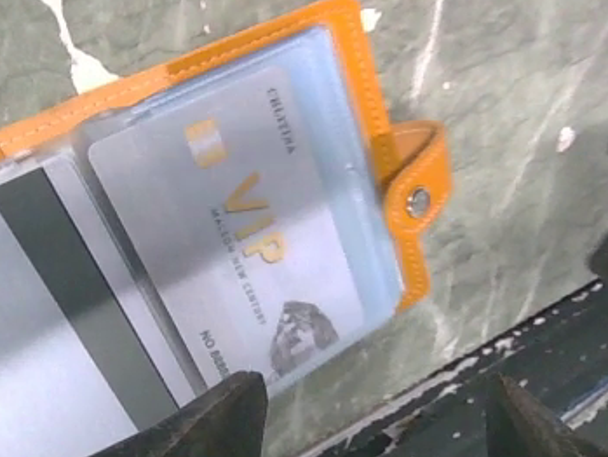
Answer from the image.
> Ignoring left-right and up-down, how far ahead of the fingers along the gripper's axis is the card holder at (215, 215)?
about 5.3 cm
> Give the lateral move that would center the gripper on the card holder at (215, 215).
left 5.1 cm
